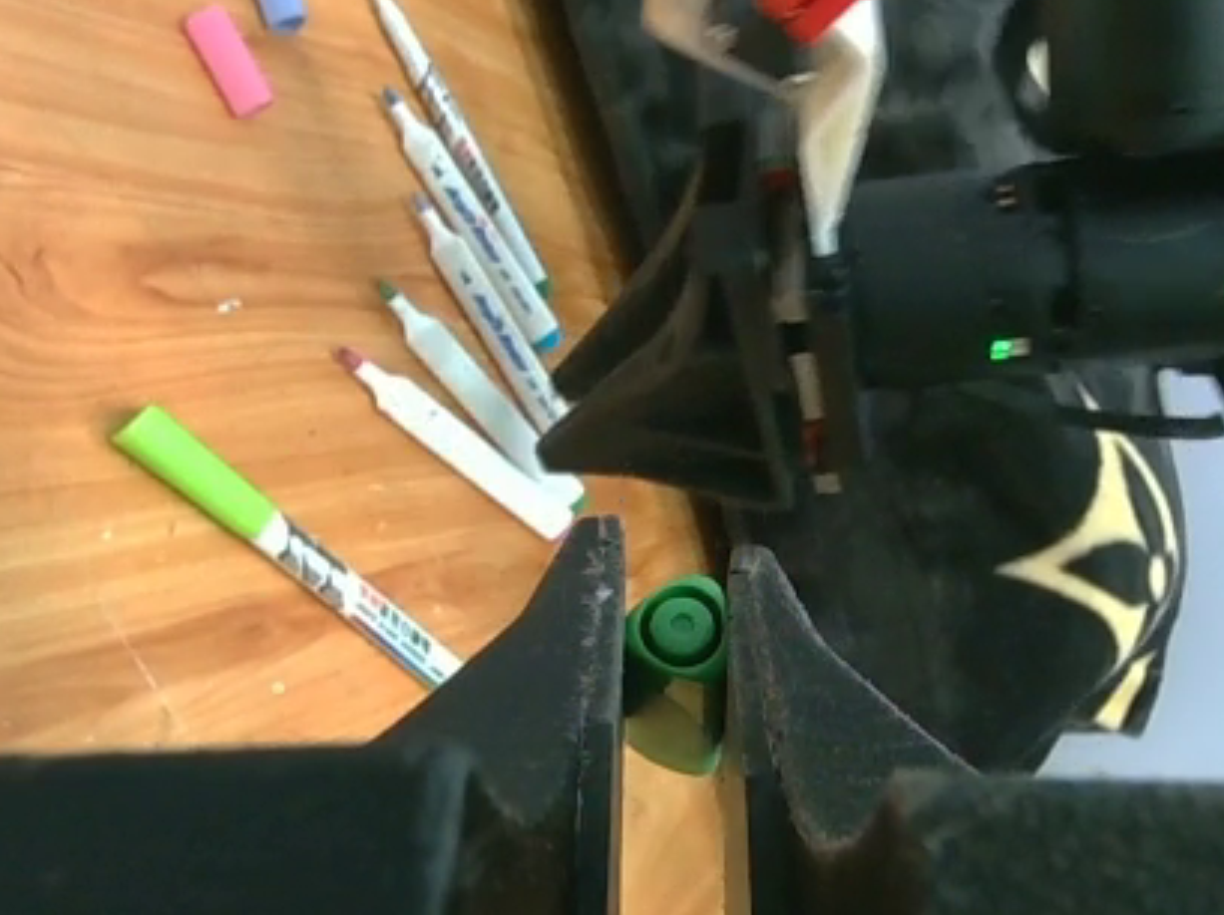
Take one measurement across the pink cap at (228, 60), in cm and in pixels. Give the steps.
Real size: about 3.1 cm
Opposite edges: (199, 9), (255, 108)
Size in pixels = sqrt((255 - 199)^2 + (108 - 9)^2) = 114 px
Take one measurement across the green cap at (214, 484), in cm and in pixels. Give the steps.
Real size: about 4.1 cm
Opposite edges: (131, 422), (267, 524)
Size in pixels = sqrt((267 - 131)^2 + (524 - 422)^2) = 170 px
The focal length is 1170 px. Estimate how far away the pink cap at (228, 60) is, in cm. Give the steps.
Depth = focal length * real size / size in pixels = 1170 * 3.1 / 114 = 31.8 cm
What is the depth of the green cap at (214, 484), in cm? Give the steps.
Depth = focal length * real size / size in pixels = 1170 * 4.1 / 170 = 28.2 cm
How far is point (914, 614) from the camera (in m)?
0.458
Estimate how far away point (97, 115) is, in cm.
29.5
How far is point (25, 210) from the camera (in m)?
0.266
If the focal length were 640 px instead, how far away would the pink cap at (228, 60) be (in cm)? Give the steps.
Depth = focal length * real size / size in pixels = 640 * 3.1 / 114 = 17.4 cm
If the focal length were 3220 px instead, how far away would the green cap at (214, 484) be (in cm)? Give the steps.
Depth = focal length * real size / size in pixels = 3220 * 4.1 / 170 = 77.7 cm
